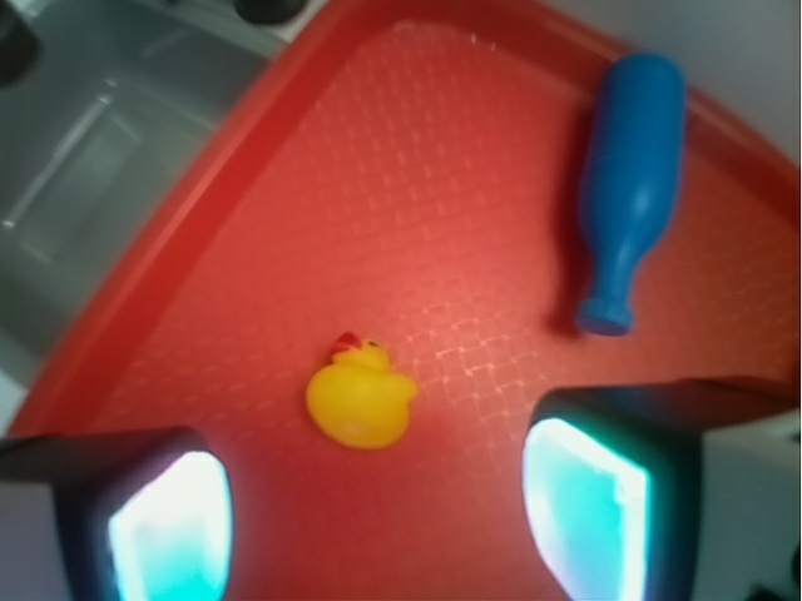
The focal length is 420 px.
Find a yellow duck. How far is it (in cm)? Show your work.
Position in the image: (361, 398)
Endpoints: (322, 368), (407, 428)
Size in pixels = sqrt((407 - 322)**2 + (428 - 368)**2) = 104 px
True size ~ 3.1 cm
Depth = focal length * true size / size in pixels = 420 * 3.1 / 104 = 12.5 cm
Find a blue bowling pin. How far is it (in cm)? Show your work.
Position in the image: (634, 189)
Endpoints: (580, 187), (676, 201)
Size in pixels = sqrt((676 - 580)**2 + (201 - 187)**2) = 97 px
True size ~ 3.1 cm
Depth = focal length * true size / size in pixels = 420 * 3.1 / 97 = 13.4 cm
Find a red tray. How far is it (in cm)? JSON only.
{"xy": [415, 189], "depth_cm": 15.9}
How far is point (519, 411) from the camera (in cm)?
14.2
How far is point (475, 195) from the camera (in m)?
0.159
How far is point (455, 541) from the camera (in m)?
0.132
